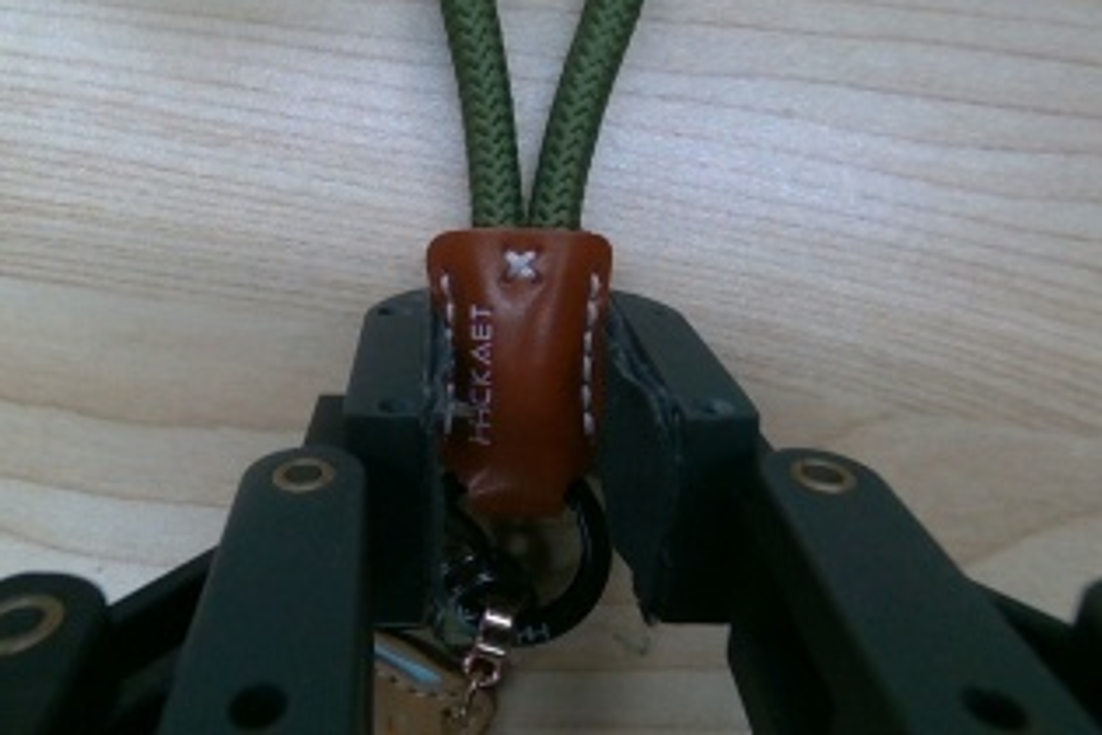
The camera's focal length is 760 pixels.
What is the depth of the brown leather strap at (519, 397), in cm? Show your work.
Physical size ≈ 3.2 cm
Opposite edges: (519, 229), (519, 516)
Size in the image = 516 − 229 = 287 px
Distance from the camera = focal length × physical size ÷ size in the image = 760 × 3.2 ÷ 287 = 8.5 cm
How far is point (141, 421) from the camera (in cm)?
11.5
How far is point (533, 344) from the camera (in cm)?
8.5
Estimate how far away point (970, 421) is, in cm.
10.8
